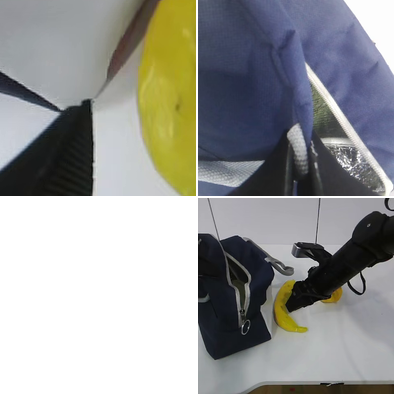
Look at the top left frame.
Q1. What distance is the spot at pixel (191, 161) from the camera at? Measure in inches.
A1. That's 6.9 inches.

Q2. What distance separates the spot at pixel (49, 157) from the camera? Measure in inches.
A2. Looks like 3.8 inches.

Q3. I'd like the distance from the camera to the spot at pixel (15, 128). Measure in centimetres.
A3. Somewhere near 25.5 centimetres.

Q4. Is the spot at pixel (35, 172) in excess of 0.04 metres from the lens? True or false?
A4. true

